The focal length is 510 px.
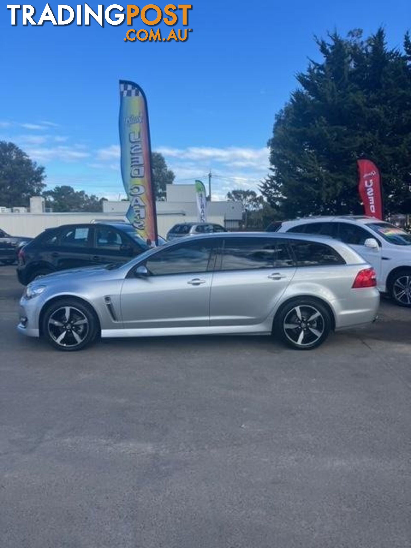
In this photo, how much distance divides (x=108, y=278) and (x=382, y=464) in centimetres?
409

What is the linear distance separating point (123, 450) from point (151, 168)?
401 inches

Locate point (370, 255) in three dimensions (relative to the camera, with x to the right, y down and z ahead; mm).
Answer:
(3242, -356, 9969)

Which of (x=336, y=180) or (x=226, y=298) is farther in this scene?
(x=336, y=180)

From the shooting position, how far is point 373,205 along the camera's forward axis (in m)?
18.5

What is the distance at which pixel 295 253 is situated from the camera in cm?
678

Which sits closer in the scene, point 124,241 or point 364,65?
point 124,241

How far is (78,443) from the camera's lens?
4023mm

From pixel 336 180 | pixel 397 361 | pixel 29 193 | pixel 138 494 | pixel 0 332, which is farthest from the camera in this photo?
pixel 29 193

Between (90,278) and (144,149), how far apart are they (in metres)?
7.43

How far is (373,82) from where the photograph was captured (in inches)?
955

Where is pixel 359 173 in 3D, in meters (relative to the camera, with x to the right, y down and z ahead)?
(6.22, -4.08, 20.53)

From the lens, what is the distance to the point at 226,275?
657cm

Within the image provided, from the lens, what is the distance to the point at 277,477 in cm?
350

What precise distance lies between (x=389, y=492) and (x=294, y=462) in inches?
26.8

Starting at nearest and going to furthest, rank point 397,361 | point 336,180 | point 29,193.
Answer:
point 397,361
point 336,180
point 29,193

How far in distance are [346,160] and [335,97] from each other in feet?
9.72

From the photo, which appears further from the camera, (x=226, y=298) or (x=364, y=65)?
(x=364, y=65)

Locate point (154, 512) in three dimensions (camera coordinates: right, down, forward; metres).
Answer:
(-0.31, 1.46, 3.10)

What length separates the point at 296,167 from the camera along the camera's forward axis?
82.0ft

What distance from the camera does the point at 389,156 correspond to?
22.9 metres

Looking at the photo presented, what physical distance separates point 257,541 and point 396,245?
8018 millimetres

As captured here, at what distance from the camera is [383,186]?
78.2 ft
